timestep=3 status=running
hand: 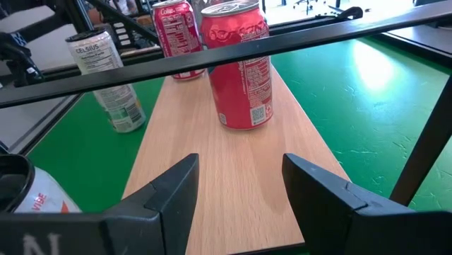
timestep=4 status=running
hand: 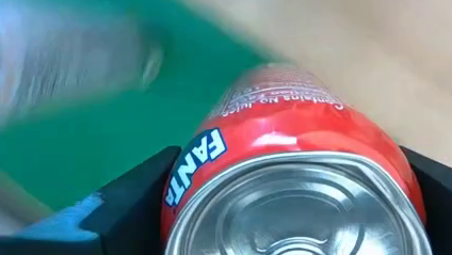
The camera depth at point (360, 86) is 0.213 meters.
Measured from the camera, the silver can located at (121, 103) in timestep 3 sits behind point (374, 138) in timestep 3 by 0.080 meters.
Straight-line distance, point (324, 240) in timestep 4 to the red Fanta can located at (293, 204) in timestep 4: 0.012 meters.
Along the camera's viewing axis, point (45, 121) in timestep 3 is 0.473 meters out.
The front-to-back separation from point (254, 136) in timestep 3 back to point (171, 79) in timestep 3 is 0.167 meters.
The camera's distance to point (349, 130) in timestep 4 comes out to 0.081 meters.
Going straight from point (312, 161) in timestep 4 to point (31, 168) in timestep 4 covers 0.336 meters.
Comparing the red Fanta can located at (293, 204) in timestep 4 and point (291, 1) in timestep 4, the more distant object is point (291, 1) in timestep 4.
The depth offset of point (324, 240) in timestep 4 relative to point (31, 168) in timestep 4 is -0.263 meters.
